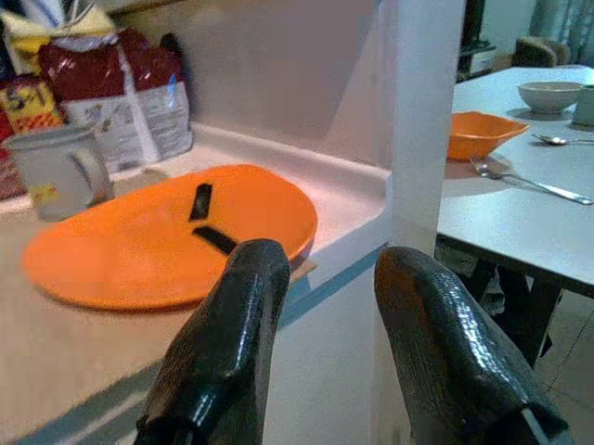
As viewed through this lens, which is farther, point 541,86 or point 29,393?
point 541,86

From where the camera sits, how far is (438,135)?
1.261ft

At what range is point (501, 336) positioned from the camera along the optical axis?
0.209ft

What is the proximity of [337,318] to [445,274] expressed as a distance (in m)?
0.33

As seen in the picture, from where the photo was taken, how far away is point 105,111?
19.06 inches

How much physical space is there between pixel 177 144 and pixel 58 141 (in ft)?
0.70

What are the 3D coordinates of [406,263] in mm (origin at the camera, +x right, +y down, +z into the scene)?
(24, 9, 84)

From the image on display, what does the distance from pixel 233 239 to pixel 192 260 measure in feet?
0.13

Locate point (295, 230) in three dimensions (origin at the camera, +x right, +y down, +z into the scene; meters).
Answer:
(-0.004, 0.007, 0.325)

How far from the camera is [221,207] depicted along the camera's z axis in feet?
1.28

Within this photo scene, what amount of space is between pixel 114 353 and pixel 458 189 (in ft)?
1.74

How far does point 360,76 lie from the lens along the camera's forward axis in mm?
333

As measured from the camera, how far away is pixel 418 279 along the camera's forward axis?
7.6 centimetres

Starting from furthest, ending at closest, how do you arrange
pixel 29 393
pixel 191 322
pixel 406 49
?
pixel 406 49
pixel 29 393
pixel 191 322

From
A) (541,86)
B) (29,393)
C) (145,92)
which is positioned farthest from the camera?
(541,86)

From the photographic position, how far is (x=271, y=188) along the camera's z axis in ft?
1.31

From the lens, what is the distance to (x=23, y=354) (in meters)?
0.24

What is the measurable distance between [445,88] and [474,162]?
1.223 ft

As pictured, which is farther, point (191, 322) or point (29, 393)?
point (29, 393)

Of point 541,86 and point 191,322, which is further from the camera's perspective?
point 541,86

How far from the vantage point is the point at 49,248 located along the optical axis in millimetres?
316

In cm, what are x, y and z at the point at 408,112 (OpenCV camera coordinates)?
(9.6, -9.7, 33.6)

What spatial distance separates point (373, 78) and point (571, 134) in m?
0.71
